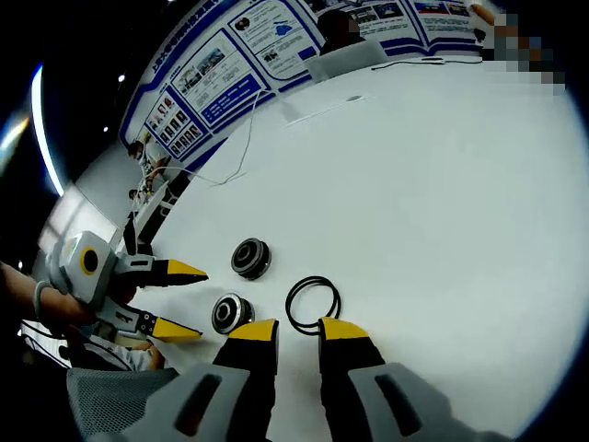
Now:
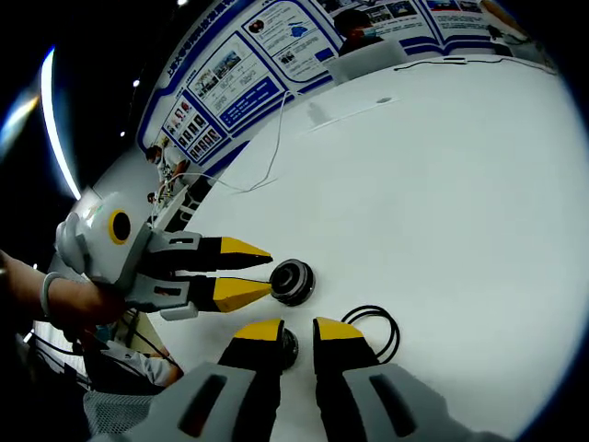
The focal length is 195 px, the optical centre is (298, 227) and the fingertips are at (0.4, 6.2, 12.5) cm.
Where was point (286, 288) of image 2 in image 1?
[243, 263]
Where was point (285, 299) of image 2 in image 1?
[243, 273]
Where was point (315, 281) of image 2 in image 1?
[271, 257]
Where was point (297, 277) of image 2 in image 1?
[254, 253]
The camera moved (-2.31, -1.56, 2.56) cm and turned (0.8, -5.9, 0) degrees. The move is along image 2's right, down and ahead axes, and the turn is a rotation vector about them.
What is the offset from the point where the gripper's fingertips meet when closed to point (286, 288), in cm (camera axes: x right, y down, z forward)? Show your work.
Same point in image 1: (243, 263)
Lens distortion: small
Corrected for the turn = (243, 263) rotated by (-0.8, 5.9, 0) degrees = (264, 265)
Parallax in y = 265 - 288 = -23 px
Pixels from centre = 265 - 227 = 38 px
Depth = (focal length * move down - pixels from centre * move ahead) / parallax = (195 * (-1.56) - 38 * 2.56) / (-23) = (-304.2 - 97.28) / (-23) = -401.48 / (-23) = 17.5 cm
Right of the camera ~ -1.0 cm
Down from the camera ~ 5.6 cm
Offset = (right, down, depth) - fingertips = (-1.0, 5.6, 17.5) - (0.4, 6.2, 12.5) = (-1.4, -0.6, 5.0) cm
If I closed now, would that point be between the fingertips? no
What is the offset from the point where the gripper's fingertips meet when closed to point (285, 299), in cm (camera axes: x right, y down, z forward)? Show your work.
Same point in image 1: (243, 273)
Lens distortion: too large to triangulate
Estimated depth ~ 16.3 cm
Right of the camera ~ -1.1 cm
Down from the camera ~ 6.3 cm
Offset = (right, down, depth) - fingertips = (-1.1, 6.3, 16.3) - (0.4, 6.2, 12.5) = (-1.5, 0.1, 3.8) cm
If I closed now, would that point be between the fingertips? no
